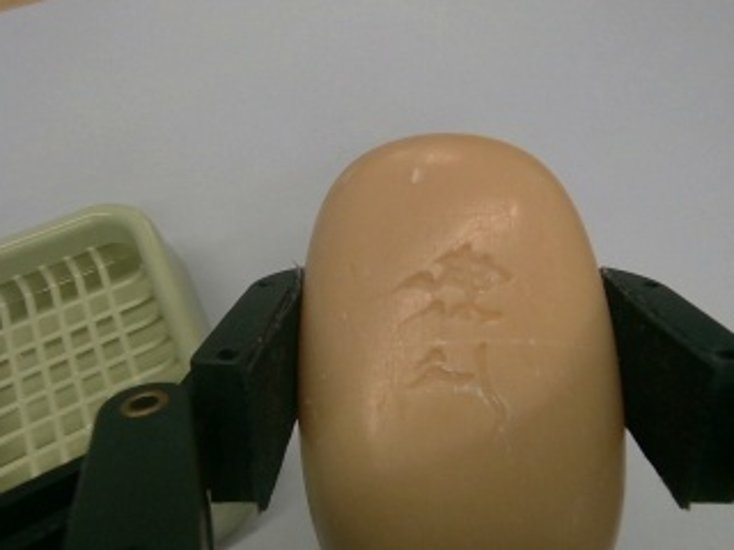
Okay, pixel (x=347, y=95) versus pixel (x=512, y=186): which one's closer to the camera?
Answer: pixel (x=512, y=186)
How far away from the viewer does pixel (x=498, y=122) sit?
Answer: 25.5 centimeters
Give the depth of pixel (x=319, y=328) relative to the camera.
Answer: 8.3 centimeters
